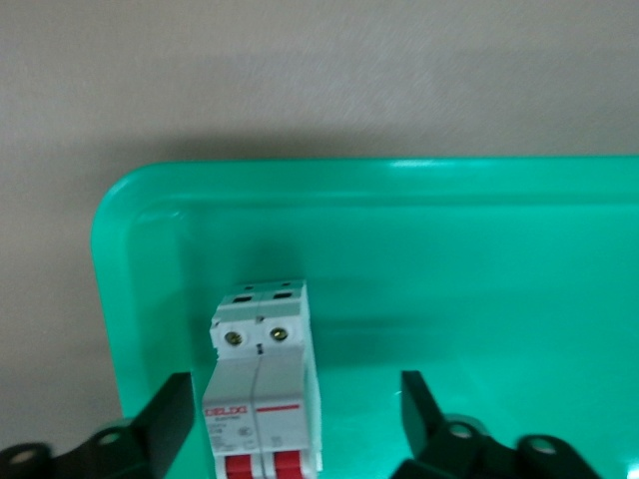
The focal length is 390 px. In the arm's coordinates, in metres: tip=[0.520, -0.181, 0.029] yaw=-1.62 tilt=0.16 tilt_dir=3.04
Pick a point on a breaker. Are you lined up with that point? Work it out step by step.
Breaker: at (261, 403)
Spot straight below the gripper: (296, 381)
Gap right in the picture ≈ -0.010 m
Gap up in the picture ≈ 0.014 m, after correcting for the viewing angle (in raw pixels, the point is below the landing spot)
Picture right, in the arm's axes = (cos(yaw), sin(yaw)) = (cos(-1.62), sin(-1.62)) = (-0.049, -0.999)
Picture up, in the arm's axes = (-sin(yaw), cos(yaw)) = (0.999, -0.049)
Move = gap right × picture right + gap up × picture up = -0.010 × (-0.049, -0.999) + 0.014 × (0.999, -0.049) = (0.014, 0.009) m
Goal = tip + move = (0.520, -0.181) + (0.014, 0.009) = (0.534, -0.172) m
Distance to move = √(0.014² + 0.009²) = 0.017 m
Lined up (within 0.02 m)? 0.017 < 0.02, so yes
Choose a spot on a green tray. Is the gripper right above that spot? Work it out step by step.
Green tray: at (484, 274)
Spot straight below the gripper: (296, 381)
Gap right in the picture ≈ 0.089 m
Gap up in the picture ≈ 0.035 m
Picture right, in the arm's axes = (cos(yaw), sin(yaw)) = (cos(-1.62), sin(-1.62)) = (-0.049, -0.999)
Picture up, in the arm's axes = (-sin(yaw), cos(yaw)) = (0.999, -0.049)
Move = gap right × picture right + gap up × picture up = 0.089 × (-0.049, -0.999) + 0.035 × (0.999, -0.049) = (0.031, -0.091) m
Goal = tip + move = (0.520, -0.181) + (0.031, -0.091) = (0.551, -0.272) m
Distance to move = √(0.031² + (-0.091)²) = 0.096 m
Lined up (within 0.02 m)? 0.096 ≥ 0.02, so no
